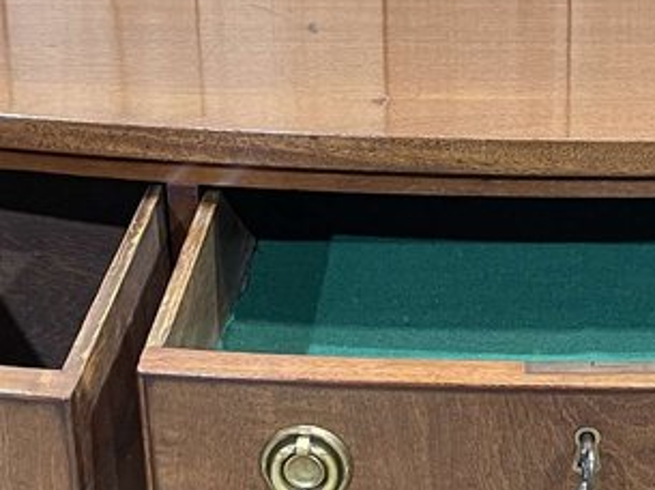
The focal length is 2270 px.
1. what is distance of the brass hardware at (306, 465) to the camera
4 ft
